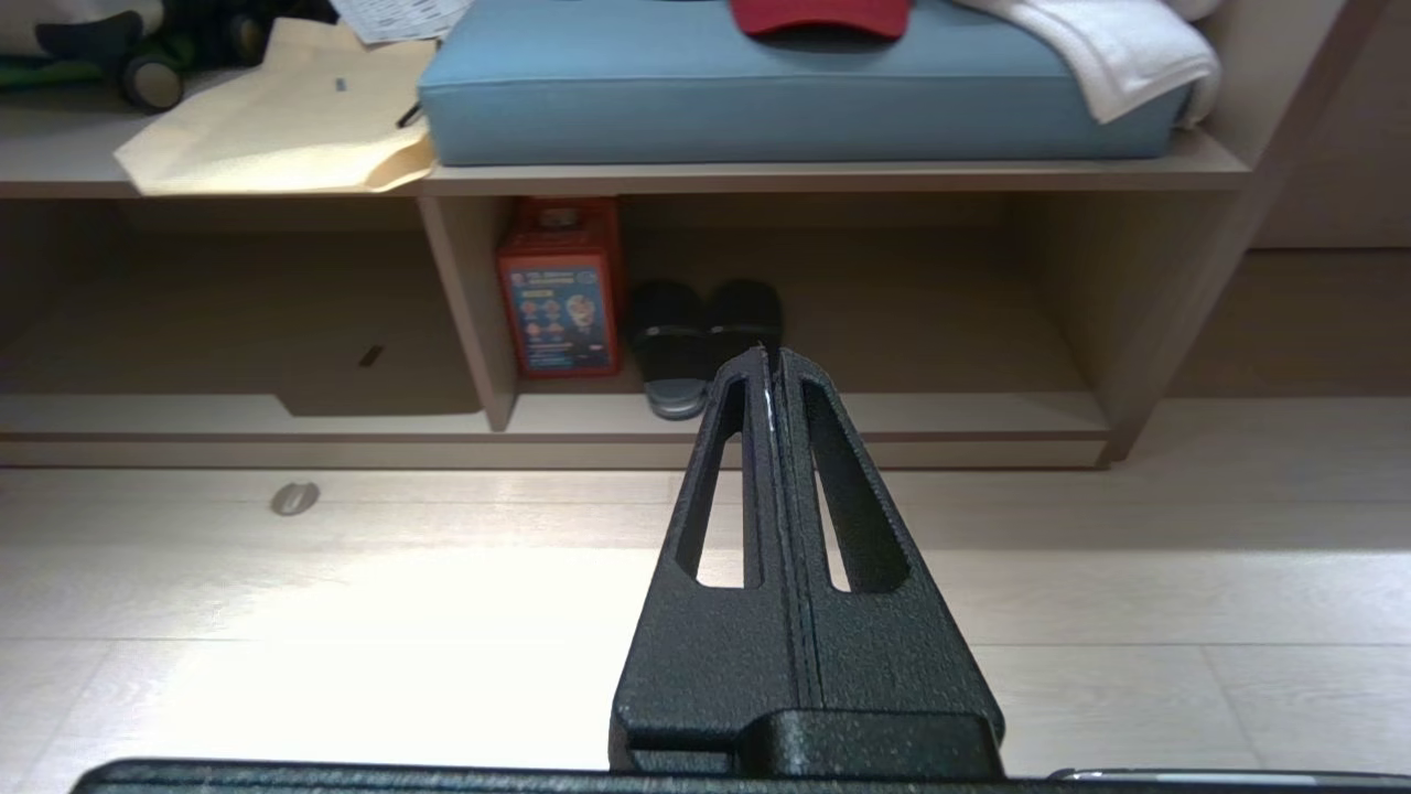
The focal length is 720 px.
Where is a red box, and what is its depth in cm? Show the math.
Position in the image: (556, 260)
Endpoints: (552, 218), (563, 376)
Size in the image = √((563 − 552)² + (376 − 218)²) = 158 px
Physical size ≈ 20.8 cm
Depth = focal length × physical size / size in the image = 720 × 20.8 / 158 = 94.8 cm
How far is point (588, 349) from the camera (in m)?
0.959
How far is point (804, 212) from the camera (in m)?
1.244
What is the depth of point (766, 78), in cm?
64.6
